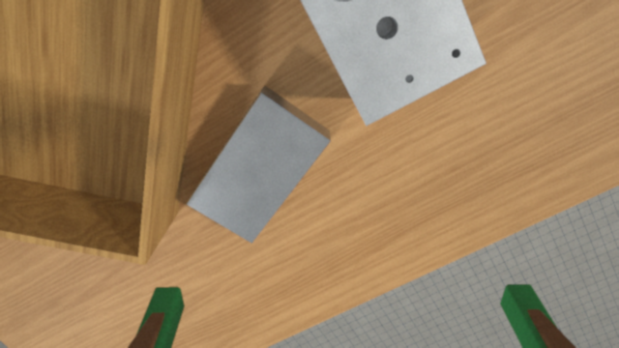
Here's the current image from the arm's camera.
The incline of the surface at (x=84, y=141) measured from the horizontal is 0 degrees.
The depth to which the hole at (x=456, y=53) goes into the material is 0.009m.
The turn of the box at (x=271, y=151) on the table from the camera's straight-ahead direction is 34 degrees.
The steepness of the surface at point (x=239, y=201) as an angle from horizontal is 0 degrees.
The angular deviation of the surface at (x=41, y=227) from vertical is 0 degrees.
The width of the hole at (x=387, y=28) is 0.011m.
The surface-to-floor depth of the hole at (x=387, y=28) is 0.018m.
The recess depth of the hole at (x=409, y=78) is 0.004m.
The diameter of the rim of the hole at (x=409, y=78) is 0.004m.
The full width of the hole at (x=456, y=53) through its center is 0.005m.
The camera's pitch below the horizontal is 67 degrees.
